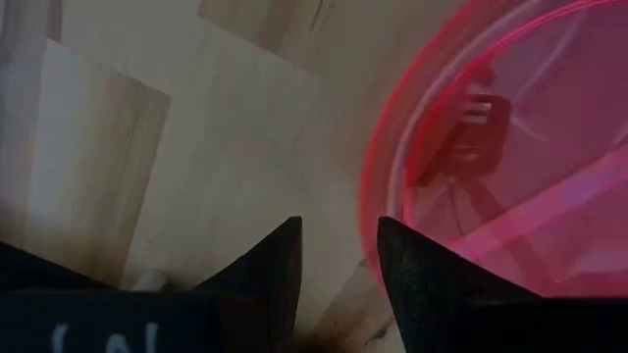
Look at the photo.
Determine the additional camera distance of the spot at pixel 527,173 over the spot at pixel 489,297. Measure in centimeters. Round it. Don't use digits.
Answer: Five centimetres
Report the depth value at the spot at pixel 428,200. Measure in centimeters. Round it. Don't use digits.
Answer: Twelve centimetres
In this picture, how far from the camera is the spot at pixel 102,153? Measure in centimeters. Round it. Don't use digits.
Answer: Twelve centimetres
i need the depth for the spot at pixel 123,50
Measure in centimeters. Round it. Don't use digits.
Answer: Eleven centimetres
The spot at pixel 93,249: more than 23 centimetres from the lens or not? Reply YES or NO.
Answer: NO
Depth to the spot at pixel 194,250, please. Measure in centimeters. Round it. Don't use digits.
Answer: Fourteen centimetres
